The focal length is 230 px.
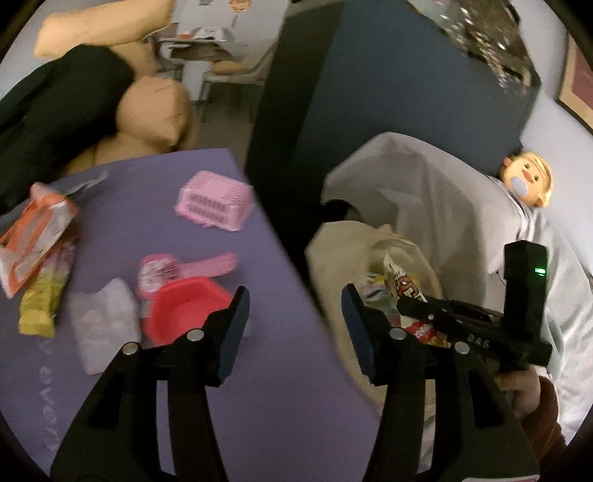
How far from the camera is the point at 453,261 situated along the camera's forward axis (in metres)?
0.281

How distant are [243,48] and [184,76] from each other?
0.760 m

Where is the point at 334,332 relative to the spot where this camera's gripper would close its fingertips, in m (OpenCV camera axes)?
(0.038, 0.053, 0.065)

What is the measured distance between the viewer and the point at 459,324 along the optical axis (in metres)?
0.142

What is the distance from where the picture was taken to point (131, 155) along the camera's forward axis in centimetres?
36.6

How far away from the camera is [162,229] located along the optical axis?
231 millimetres

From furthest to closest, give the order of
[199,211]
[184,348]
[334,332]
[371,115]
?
1. [371,115]
2. [199,211]
3. [334,332]
4. [184,348]

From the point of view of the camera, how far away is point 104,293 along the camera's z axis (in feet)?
0.508

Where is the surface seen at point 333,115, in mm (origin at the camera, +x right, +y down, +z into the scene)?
(71, -217, 361)

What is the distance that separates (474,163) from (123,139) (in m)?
1.038

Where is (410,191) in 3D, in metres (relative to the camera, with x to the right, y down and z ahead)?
(0.197, -0.077, 0.344)

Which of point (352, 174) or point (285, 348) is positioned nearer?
point (285, 348)

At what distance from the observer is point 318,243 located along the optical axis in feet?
0.886

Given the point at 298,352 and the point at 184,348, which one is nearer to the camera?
the point at 184,348

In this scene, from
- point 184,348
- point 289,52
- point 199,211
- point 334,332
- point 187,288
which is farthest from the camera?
point 289,52

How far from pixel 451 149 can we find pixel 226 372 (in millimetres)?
693

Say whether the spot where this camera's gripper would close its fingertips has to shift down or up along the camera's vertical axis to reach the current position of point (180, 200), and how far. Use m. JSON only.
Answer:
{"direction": "up", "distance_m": 0.077}

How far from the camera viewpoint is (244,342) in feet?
0.566

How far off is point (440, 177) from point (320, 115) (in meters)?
0.226

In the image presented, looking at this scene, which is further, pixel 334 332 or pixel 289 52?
pixel 289 52

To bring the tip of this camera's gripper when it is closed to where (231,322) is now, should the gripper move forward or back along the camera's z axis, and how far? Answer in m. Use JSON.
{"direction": "back", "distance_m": 0.045}

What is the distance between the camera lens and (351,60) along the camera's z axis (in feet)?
0.931

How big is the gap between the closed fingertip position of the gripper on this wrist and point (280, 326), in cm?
7.5

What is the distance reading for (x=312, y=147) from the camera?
404mm

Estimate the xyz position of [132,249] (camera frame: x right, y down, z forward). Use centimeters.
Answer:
(-17.6, 1.3, 20.2)

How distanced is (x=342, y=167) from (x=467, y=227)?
0.271m

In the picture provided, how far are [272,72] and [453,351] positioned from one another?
77.2 cm
